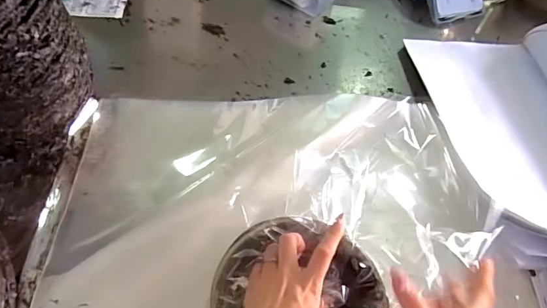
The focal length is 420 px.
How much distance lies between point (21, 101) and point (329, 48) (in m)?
0.513

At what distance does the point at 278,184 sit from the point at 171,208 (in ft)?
0.474

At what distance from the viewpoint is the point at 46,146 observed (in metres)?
0.555

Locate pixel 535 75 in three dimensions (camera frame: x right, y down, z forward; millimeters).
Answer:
(471, -141, 762)

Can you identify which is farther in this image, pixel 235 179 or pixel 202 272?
pixel 235 179

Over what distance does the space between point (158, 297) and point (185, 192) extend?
0.127 m

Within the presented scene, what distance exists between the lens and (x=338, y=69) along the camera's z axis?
0.741 metres

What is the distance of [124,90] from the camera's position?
650 millimetres

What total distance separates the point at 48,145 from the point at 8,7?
0.697 ft

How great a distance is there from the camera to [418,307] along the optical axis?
0.366 m

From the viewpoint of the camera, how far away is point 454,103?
70.4cm

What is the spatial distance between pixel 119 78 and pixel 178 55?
0.109 meters

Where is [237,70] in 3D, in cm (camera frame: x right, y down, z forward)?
(-6.2, -14.3, 70.6)

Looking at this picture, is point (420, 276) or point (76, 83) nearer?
point (420, 276)

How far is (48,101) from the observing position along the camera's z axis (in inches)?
19.78

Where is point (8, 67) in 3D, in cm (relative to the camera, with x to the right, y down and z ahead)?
(-28.4, -9.3, 43.5)

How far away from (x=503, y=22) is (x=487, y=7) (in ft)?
0.355

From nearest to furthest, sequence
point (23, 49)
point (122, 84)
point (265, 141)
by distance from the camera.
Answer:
point (23, 49) → point (265, 141) → point (122, 84)

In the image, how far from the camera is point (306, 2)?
2.682ft

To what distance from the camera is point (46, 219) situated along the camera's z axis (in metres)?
0.484

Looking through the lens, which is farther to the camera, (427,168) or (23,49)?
(427,168)

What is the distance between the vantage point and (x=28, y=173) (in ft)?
1.735

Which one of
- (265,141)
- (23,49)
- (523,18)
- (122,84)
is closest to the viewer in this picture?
(23,49)
